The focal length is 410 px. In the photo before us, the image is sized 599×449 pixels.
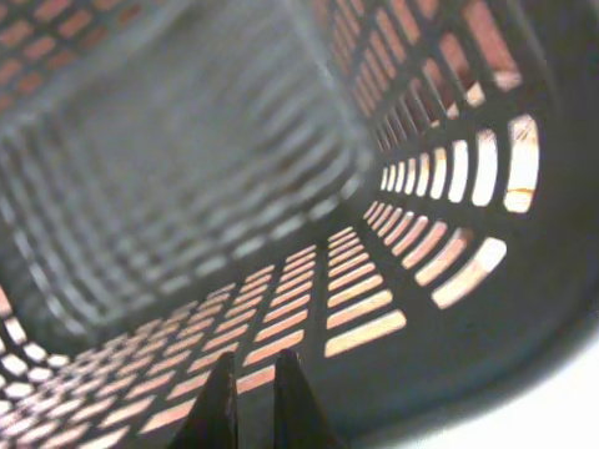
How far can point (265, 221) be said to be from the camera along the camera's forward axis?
35.0cm

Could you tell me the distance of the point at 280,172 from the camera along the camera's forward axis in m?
0.346

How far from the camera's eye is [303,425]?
0.063 metres

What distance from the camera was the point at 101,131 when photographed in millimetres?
346

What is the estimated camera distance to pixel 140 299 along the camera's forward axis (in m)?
0.361

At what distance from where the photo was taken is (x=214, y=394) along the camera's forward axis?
7.1cm

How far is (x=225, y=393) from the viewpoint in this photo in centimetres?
7.2

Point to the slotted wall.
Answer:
(361, 309)

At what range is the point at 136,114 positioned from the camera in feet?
1.123
